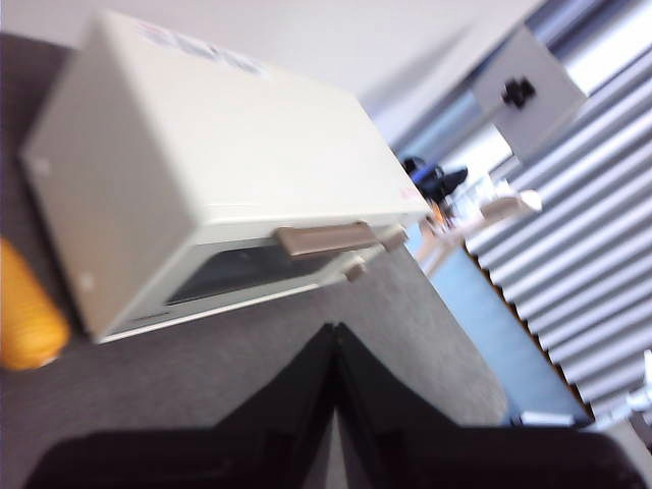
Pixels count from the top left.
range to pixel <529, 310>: 3103 mm
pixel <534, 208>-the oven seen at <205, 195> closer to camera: The oven seen at <205, 195>
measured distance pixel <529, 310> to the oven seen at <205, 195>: 3154 mm
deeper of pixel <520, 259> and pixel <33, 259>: Pixel <520, 259>
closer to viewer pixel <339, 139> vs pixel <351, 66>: Pixel <339, 139>
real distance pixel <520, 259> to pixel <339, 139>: 2856 mm
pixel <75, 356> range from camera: 394 mm
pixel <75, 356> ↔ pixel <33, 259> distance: 100 mm
